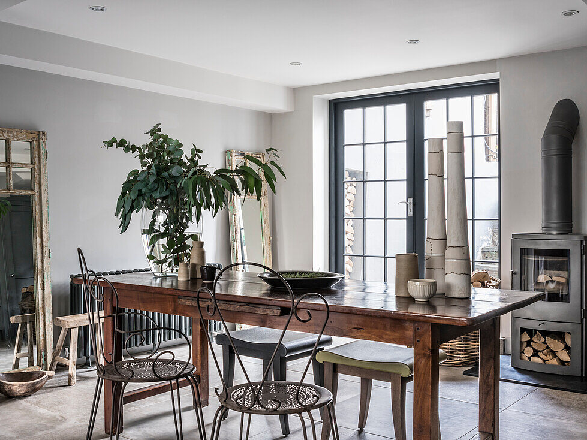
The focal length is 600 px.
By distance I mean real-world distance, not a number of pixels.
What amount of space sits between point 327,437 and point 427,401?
38.2 inches

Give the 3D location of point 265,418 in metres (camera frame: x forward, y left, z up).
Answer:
(3.69, 0.17, -1.23)

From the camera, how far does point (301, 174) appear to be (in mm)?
6804

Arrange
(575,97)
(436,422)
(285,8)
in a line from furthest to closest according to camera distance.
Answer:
(575,97), (285,8), (436,422)

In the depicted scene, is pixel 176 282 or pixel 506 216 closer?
pixel 176 282

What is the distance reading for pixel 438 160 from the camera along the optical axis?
8.58 ft

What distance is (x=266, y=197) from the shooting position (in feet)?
22.8

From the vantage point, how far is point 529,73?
17.5 feet

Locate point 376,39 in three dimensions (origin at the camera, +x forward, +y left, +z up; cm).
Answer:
(486, -67, 147)

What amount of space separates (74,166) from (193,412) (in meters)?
2.42

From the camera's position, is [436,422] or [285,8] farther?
[285,8]

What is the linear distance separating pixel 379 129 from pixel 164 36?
9.12ft

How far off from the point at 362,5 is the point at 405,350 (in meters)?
2.33

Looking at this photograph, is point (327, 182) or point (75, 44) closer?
point (75, 44)

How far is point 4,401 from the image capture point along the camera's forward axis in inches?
156

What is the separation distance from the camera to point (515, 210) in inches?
213

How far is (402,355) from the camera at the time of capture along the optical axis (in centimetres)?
306

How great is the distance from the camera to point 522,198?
212 inches

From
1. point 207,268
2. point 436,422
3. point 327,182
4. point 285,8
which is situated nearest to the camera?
point 436,422

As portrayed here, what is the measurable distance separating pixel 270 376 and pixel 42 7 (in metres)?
3.00

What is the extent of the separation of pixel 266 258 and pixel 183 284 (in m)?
3.61

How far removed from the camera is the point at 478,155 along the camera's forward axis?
234 inches

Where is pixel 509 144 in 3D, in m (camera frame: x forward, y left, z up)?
(5.44, -1.96, 0.68)
